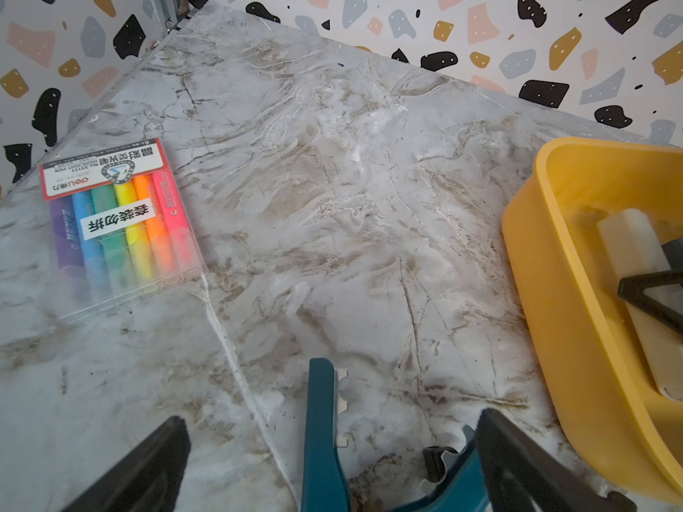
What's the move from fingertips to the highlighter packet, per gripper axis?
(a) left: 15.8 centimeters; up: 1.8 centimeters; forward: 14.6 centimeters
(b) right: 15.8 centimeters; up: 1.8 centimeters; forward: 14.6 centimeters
(a) left: 15.8 centimeters; up: 1.8 centimeters; forward: 14.6 centimeters
